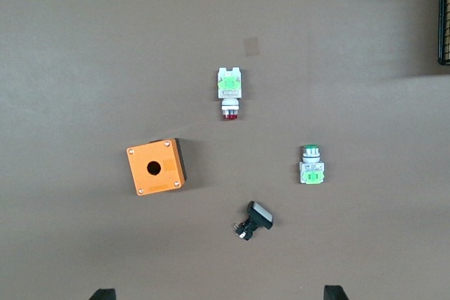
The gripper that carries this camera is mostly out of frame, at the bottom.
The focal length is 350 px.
Which way and how far, on each of its three axes, should the hand travel to reach the orange box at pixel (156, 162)? 12.9 cm to the left; 2.8 cm up; 39.0 cm forward
